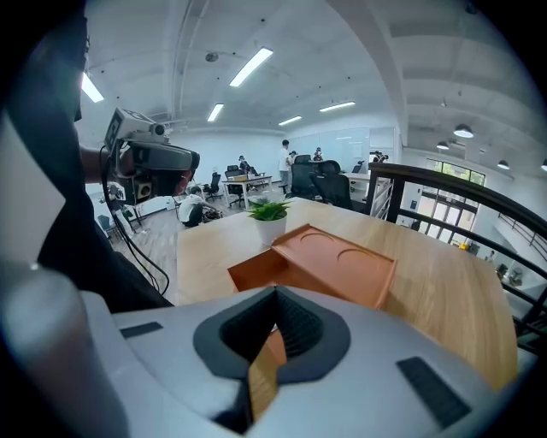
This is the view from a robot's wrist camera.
I need to know if the plant at (269, 215) is closer than 17 centimetres to the camera.
no
Please estimate how far the orange box at (338, 262) lies from the plant at (269, 215). Round it. Write numbers in words.
twenty-three centimetres
i need the depth for the orange box at (338, 262)
Round it. Write numbers in words.
twenty-four centimetres
Of the spot at (360, 135) and the spot at (235, 132), is the latter farther from the camera?
yes
